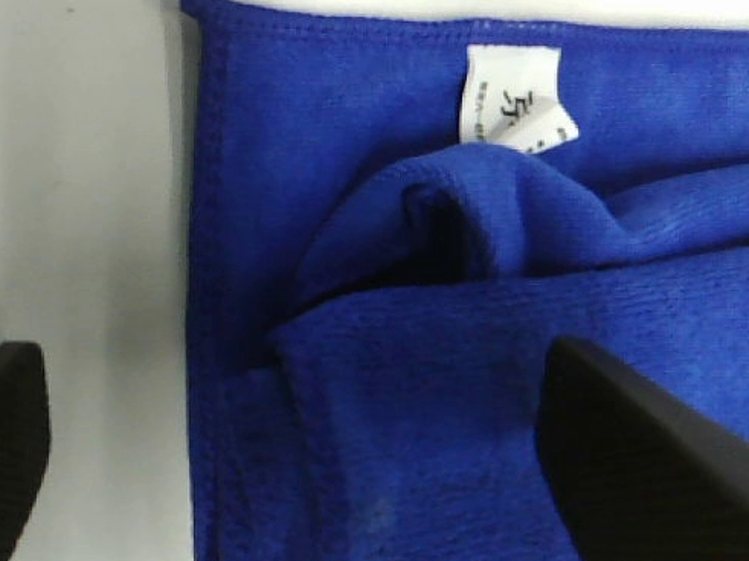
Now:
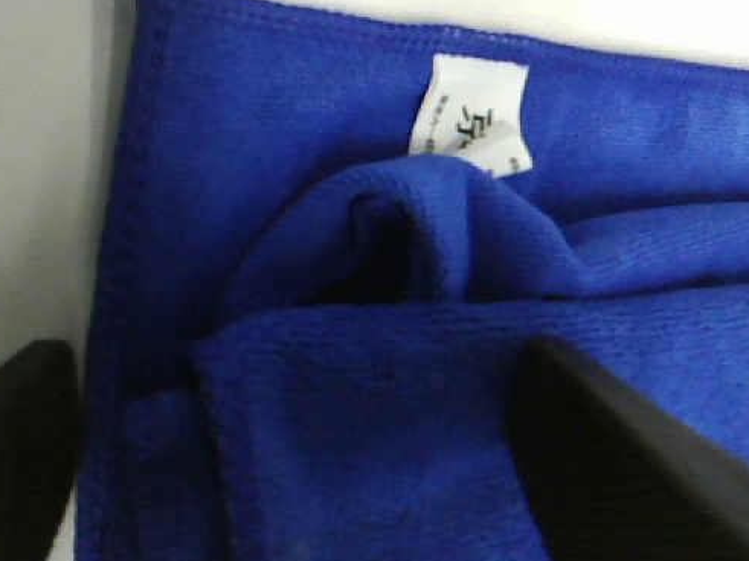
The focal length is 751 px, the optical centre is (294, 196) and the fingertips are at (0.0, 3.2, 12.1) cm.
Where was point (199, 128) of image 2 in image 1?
[262, 130]
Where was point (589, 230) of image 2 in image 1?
[635, 198]
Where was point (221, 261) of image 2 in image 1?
[291, 242]
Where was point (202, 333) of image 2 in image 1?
[280, 311]
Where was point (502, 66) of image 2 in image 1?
[535, 50]
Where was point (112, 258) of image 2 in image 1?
[199, 246]
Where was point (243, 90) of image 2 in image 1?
[297, 94]
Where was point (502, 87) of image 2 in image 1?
[538, 69]
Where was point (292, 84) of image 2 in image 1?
[339, 85]
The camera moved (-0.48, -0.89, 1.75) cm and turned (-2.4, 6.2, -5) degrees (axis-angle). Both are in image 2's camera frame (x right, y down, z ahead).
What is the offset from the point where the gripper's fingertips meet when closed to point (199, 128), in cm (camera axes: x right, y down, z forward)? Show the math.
Match in image 1: (262, 130)
Lens distortion: small
Corrected for the turn = (262, 130) rotated by (2.4, -6.2, 5) degrees = (187, 91)
Parallax in y = 91 - 128 = -37 px
Pixels from centre = 91 - 196 = -105 px
Depth = (focal length * move down - pixels from centre * move ahead) / parallax = (751 * (-0.89) - (-105) * 1.75) / (-37) = (-668.39 - (-183.75)) / (-37) = -484.64 / (-37) = 13.1 cm
Right of the camera = (x - centre x) * depth / focal length = (199 - 294) * 13.1 / 751 = -1.7 cm
Down from the camera = (y - centre y) * depth / focal length = (128 - 196) * 13.1 / 751 = -1.2 cm
Offset = (right, down, depth) - fingertips = (-1.7, -1.2, 13.1) - (0.0, 3.2, 12.1) = (-1.7, -4.4, 1.0) cm
Would the fingertips close on that exact spot? no
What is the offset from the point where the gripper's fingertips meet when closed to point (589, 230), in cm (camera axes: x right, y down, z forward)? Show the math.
Match in image 1: (635, 198)
Lens distortion: small
Corrected for the turn = (635, 198) rotated by (2.4, -6.2, 5) degrees = (541, 192)
Parallax in x = 541 - 589 = -48 px
Pixels from centre = 541 - 294 = 247 px
Depth = (focal length * move right - pixels from centre * move ahead) / parallax = (751 * (-0.48) - 247 * 1.75) / (-48) = (-360.48 - 432.25) / (-48) = -792.73 / (-48) = 16.5 cm
Right of the camera = (x - centre x) * depth / focal length = (589 - 294) * 16.5 / 751 = 6.5 cm
Down from the camera = (y - centre y) * depth / focal length = (230 - 196) * 16.5 / 751 = 0.7 cm
Offset = (right, down, depth) - fingertips = (6.5, 0.7, 16.5) - (0.0, 3.2, 12.1) = (6.5, -2.5, 4.4) cm
Would the fingertips close on that exact spot? no
